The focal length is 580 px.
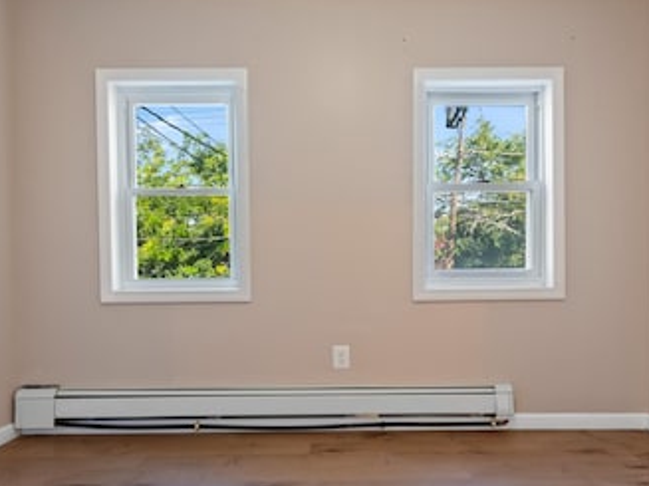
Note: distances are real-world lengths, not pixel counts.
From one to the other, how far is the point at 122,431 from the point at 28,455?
470 mm

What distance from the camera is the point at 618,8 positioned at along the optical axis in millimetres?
3238

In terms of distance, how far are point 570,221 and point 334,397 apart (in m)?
1.66

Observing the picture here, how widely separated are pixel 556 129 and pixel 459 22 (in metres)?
0.81

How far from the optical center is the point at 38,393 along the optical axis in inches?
126

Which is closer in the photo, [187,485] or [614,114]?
[187,485]

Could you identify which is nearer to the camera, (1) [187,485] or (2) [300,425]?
(1) [187,485]

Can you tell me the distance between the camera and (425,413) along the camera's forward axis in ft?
10.3

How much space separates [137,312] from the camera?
10.8ft

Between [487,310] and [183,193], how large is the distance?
6.11ft

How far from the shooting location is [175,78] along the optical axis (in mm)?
3285

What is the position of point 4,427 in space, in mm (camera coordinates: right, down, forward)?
(-1712, 995, 3137)

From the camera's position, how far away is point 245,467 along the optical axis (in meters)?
2.70

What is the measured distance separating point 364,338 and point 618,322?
4.72ft

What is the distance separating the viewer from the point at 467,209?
3.39 metres

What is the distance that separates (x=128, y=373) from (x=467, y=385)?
190cm

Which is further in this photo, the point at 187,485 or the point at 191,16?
the point at 191,16

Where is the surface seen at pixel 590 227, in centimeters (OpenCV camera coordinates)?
(151, -9, 324)

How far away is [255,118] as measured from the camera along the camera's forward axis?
326 cm

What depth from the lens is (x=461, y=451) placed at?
9.43 ft

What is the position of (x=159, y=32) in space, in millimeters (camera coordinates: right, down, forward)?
(-908, -1161, 3275)
